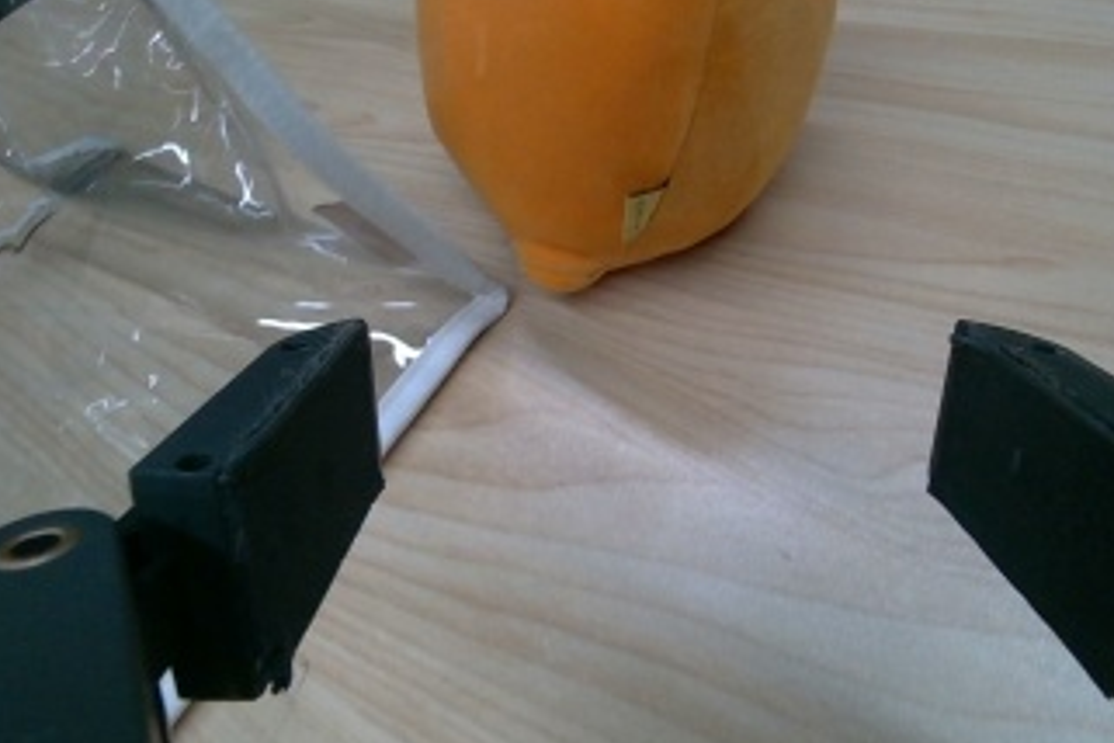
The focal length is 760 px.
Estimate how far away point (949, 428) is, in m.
0.10
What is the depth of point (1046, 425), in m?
0.08
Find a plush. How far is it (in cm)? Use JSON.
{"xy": [626, 36], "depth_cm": 15.3}
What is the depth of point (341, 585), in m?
0.19
